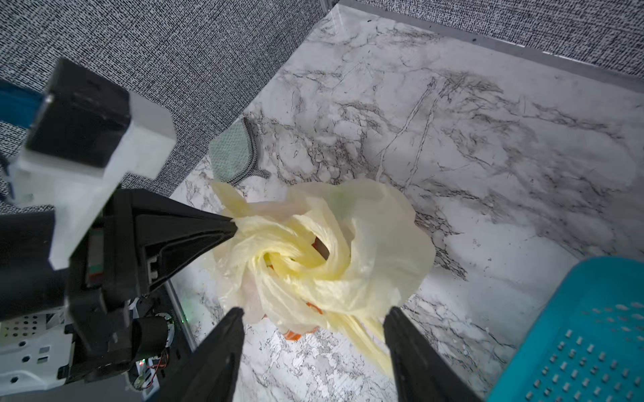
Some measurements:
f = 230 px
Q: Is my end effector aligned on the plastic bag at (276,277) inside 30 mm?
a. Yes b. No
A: b
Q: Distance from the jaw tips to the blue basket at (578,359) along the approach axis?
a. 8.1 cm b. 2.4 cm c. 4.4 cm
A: a
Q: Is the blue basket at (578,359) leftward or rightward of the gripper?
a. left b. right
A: b
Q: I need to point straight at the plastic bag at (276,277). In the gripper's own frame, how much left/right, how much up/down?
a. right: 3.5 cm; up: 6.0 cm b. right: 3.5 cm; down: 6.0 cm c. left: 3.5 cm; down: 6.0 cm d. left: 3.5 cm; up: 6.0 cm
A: c
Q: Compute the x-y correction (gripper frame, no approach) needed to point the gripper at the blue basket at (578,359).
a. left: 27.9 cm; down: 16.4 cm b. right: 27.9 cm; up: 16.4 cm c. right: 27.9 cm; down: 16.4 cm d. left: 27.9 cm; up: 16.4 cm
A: c
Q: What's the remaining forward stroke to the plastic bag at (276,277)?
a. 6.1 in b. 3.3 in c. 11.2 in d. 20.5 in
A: b
